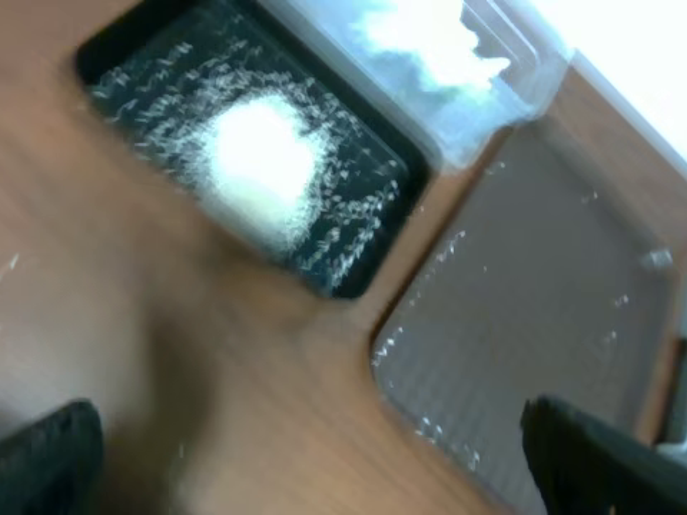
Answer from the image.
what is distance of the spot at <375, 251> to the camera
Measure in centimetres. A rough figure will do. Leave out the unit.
42
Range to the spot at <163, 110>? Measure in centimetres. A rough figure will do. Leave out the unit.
36
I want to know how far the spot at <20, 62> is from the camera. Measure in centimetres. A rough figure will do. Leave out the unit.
32
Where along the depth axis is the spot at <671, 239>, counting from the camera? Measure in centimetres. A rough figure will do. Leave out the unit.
65
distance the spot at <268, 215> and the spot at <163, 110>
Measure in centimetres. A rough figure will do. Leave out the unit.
12
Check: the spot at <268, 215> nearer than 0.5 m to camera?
yes
